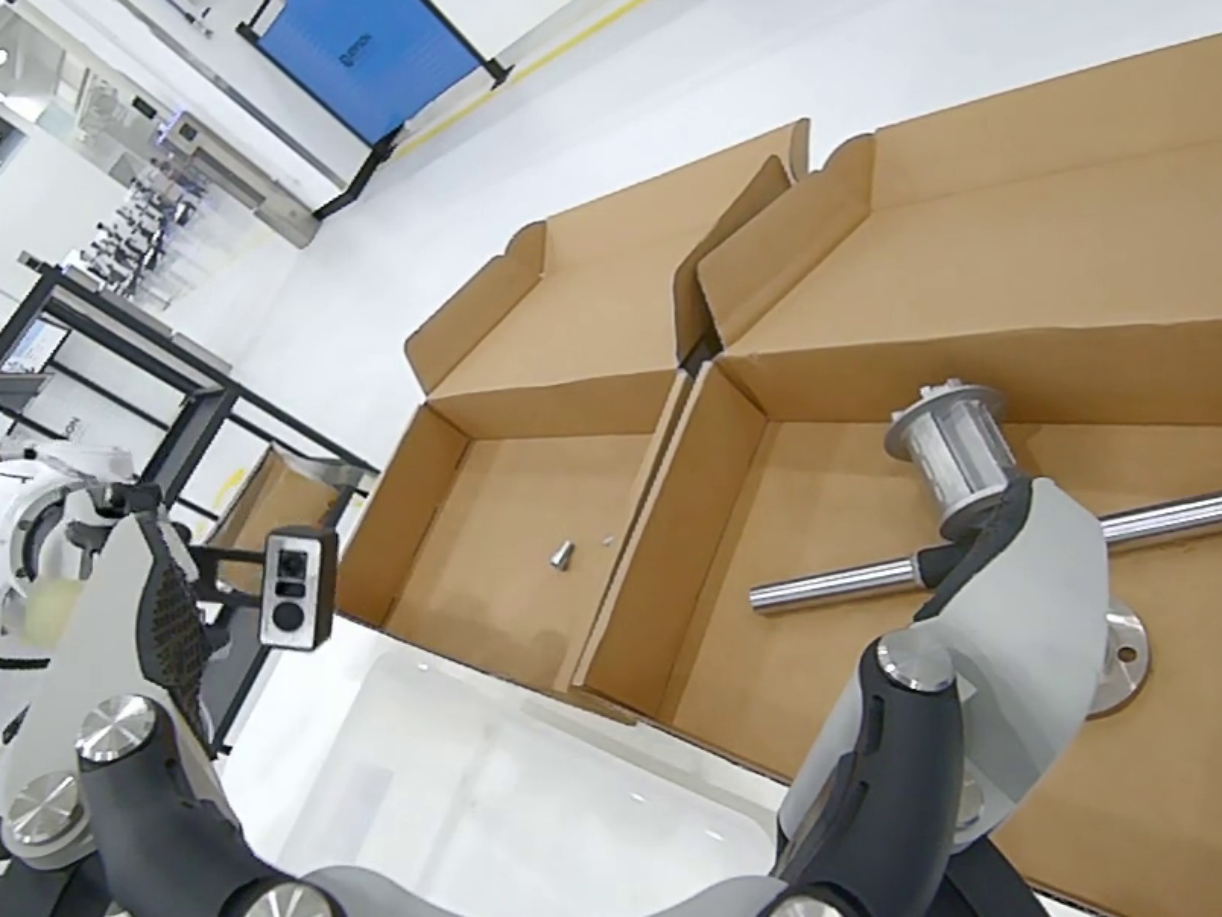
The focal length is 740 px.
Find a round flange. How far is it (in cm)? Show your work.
Location: (1125, 668)
Endpoints: (1115, 709), (1133, 612)
Size in the image = √((1133 − 1115)² + (709 − 612)²) = 99 px
Real size ≈ 3.9 cm
Distance from the camera = focal length × real size ÷ size in the image = 740 × 3.9 ÷ 99 = 29.2 cm
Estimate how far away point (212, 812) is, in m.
0.073
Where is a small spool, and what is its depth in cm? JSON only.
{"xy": [950, 434], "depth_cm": 34.5}
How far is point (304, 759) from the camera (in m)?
0.619
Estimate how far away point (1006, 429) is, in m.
0.374
